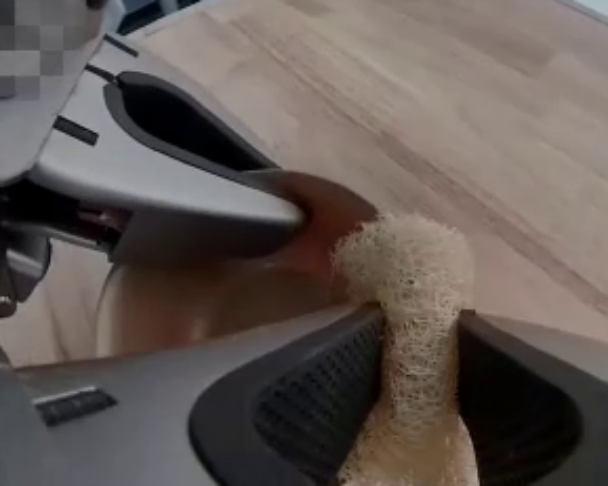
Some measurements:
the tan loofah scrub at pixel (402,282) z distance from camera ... 10.7cm
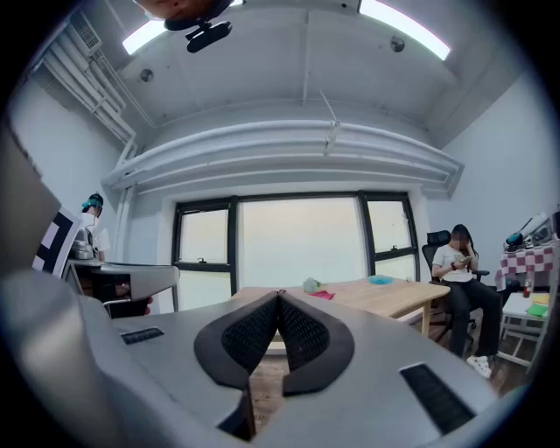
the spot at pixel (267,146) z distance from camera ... 107.7cm
